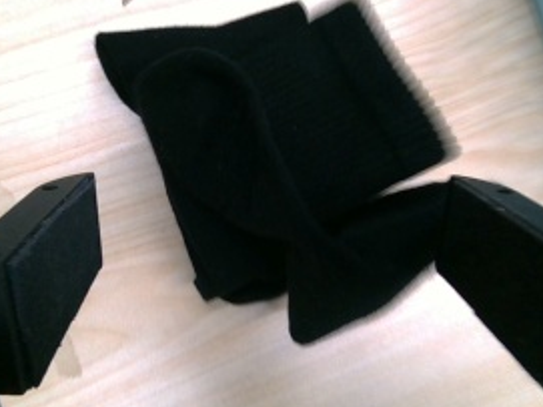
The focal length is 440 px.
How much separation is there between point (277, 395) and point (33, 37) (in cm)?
19.4

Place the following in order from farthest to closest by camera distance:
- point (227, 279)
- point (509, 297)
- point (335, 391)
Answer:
point (335, 391)
point (227, 279)
point (509, 297)

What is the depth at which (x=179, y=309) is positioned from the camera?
0.191 m

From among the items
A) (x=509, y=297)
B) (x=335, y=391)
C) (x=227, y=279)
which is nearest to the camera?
(x=509, y=297)

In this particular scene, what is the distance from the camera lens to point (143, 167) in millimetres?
189

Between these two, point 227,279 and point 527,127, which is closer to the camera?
point 227,279

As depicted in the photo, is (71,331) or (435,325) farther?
(435,325)

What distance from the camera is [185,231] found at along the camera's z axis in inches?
6.84

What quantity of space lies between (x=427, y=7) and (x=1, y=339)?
219mm

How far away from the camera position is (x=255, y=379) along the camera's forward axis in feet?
0.642

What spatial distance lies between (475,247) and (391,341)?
0.411ft

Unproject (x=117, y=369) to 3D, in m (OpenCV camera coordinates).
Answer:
(-0.068, 0.073, 0.186)

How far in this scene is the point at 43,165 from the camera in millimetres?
183

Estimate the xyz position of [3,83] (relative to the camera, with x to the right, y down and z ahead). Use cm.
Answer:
(-11.8, -5.3, 18.1)

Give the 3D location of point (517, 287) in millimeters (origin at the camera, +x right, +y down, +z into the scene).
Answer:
(45, 15, 82)

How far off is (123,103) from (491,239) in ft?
0.516

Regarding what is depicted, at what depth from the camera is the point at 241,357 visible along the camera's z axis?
0.639 ft

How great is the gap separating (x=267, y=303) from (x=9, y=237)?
139 mm

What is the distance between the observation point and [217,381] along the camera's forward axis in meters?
0.193

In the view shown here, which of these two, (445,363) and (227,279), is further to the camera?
(445,363)

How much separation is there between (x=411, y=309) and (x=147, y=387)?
0.125 m

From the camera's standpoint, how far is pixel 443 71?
0.694ft

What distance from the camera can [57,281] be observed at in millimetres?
80
